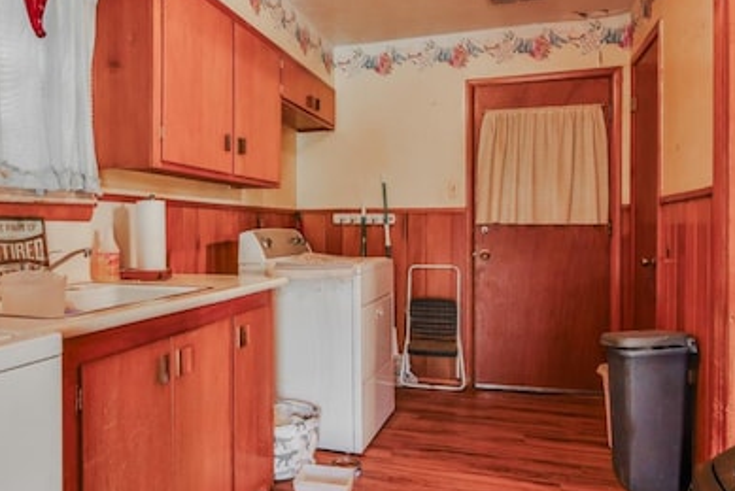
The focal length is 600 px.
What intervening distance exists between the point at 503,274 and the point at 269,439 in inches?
89.0

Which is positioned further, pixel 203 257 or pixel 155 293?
pixel 203 257

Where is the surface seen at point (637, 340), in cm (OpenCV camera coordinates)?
(103, 37, 249)

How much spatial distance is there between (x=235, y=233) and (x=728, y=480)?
7.79ft

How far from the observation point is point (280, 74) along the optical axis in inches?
124

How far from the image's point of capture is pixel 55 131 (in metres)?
1.80

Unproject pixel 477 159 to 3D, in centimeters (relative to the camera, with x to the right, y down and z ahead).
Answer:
(70, -57, 407)

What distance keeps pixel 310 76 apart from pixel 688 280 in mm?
2263

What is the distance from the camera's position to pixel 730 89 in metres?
2.18

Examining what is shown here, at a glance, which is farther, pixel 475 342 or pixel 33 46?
pixel 475 342

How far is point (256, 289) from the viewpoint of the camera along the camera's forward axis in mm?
2046

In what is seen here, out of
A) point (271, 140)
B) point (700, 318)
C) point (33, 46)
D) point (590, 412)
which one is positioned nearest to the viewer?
point (33, 46)

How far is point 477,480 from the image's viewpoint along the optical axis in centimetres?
261

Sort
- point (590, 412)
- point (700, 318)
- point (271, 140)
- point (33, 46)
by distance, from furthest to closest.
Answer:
point (590, 412)
point (271, 140)
point (700, 318)
point (33, 46)

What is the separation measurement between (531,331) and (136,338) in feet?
10.3

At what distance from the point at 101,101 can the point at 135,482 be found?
51.9 inches

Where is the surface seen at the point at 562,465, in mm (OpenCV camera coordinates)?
(848, 978, 2838)

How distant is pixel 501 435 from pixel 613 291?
4.28 feet

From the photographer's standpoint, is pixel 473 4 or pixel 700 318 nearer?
pixel 700 318

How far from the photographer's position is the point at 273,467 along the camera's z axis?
2405mm

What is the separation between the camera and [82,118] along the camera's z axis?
191cm

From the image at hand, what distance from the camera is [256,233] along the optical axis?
2.95 meters

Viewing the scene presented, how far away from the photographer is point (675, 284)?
9.25ft
